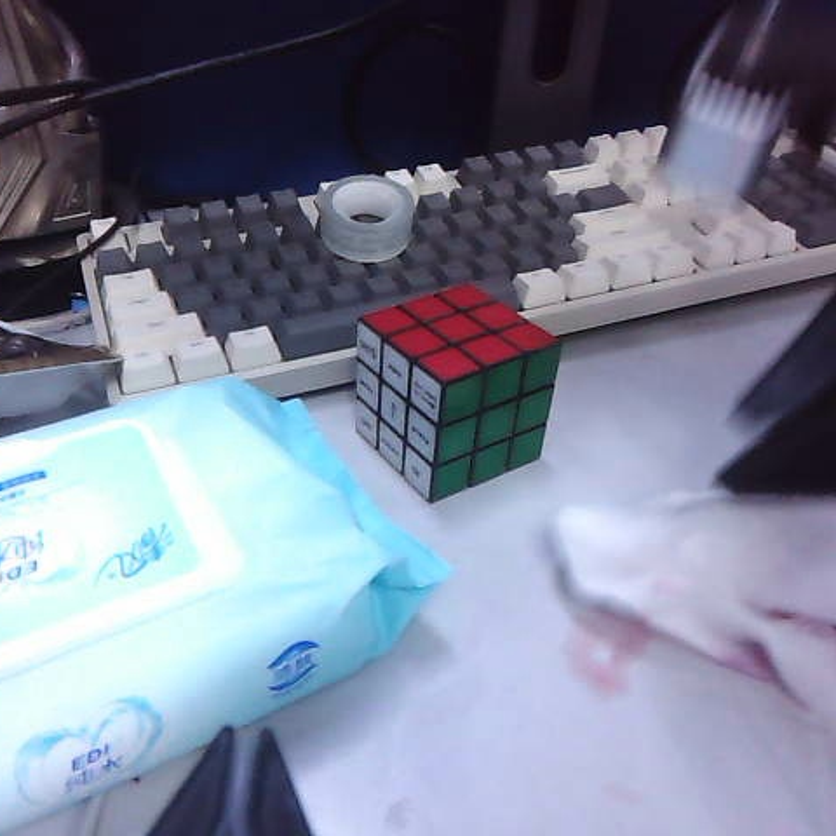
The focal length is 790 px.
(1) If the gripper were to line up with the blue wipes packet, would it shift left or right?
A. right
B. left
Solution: B
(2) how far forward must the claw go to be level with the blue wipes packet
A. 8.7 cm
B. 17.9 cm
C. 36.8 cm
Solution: A
